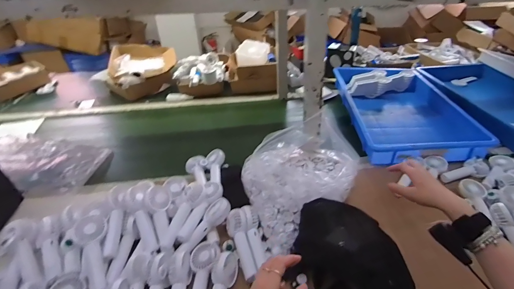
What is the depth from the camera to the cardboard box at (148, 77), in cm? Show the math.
Opposite edges: (108, 64), (175, 64)
Physical size across the line of sight ≈ 30.7 cm
Size in the image = 175 - 108 = 67 px
Focal length ≈ 270 px
Distance = focal length · physical size / size in the image = 270 · 30.7 / 67 = 123.7 cm
